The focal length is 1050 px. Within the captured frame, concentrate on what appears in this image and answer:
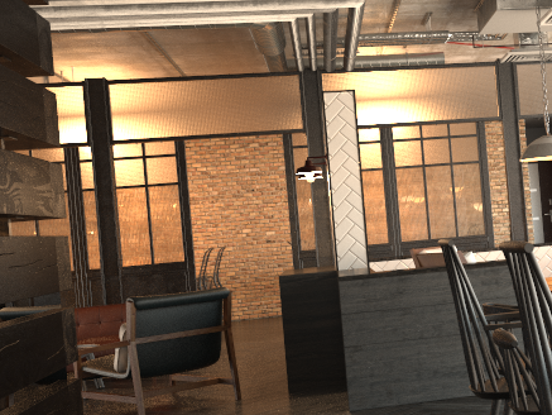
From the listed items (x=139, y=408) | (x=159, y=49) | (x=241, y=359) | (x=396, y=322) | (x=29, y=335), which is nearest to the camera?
(x=29, y=335)

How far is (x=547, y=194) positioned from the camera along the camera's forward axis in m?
17.9

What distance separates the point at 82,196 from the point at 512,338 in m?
9.10

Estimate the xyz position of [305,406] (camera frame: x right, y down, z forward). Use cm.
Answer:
(20, 128, 697)

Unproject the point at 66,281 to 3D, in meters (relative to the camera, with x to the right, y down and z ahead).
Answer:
(-1.05, 0.39, 6.14)

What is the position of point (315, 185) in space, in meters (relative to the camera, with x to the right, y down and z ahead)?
(0.40, -0.22, 10.80)

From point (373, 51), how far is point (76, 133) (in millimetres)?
3245

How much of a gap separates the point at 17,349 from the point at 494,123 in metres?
11.3

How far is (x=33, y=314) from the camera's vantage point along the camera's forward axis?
18.6 feet

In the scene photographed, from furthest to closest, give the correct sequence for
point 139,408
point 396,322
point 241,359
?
point 241,359 > point 139,408 > point 396,322

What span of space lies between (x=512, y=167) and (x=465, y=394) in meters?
4.65

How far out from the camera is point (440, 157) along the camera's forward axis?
464 inches

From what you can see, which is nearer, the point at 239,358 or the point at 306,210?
the point at 239,358

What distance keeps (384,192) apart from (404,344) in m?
5.37

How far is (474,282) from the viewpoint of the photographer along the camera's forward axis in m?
6.53

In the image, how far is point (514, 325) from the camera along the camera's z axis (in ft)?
12.0

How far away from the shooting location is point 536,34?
399 inches

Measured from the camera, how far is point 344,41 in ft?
33.5

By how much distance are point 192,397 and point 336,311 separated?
1213 mm

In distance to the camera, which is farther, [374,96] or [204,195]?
[204,195]

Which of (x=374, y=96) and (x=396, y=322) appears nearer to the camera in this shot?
(x=396, y=322)

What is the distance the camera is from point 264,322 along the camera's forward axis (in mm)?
14725

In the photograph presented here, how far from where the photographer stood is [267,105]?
10845mm
